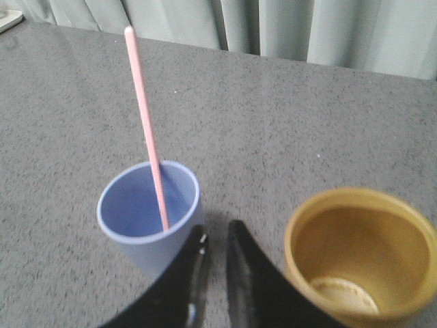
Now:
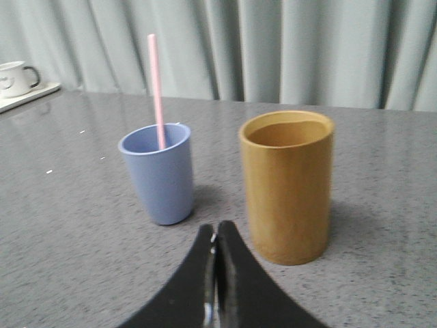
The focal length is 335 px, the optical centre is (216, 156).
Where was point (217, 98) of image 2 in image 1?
[223, 47]
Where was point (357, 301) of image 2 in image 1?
out of view
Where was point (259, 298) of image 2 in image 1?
on the gripper
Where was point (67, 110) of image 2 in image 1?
[35, 58]
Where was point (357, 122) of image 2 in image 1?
[411, 107]
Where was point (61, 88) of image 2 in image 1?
[25, 18]
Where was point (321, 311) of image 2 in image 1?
out of view
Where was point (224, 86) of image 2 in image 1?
[234, 33]
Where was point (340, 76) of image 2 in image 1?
[393, 34]
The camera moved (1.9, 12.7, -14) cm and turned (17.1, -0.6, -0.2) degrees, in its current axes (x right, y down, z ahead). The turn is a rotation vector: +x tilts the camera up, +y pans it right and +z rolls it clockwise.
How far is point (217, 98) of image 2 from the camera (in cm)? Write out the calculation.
Match in image 1: (223, 47)
Lens distortion: small
Without the rotation = (223, 47) rotated by (-17.1, 0.6, 0.2) degrees = (226, 151)
Disparity in y = 151 - 98 = 53 px
Pixels from centre = 151 - 156 = -5 px
Depth = (focal length * move down - pixels from centre * move ahead) / disparity = (335 * 12.7 - (-5) * (-14)) / 53 = (4254.5 - 70) / 53 = 4184.5 / 53 = 79.0 cm
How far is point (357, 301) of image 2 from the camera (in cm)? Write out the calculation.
Match in image 1: out of view, so can't triangulate
Depth by eye: about 28.2 cm
